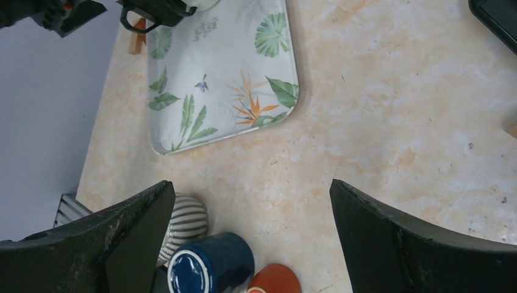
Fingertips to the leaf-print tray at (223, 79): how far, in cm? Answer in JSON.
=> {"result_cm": 32.2}
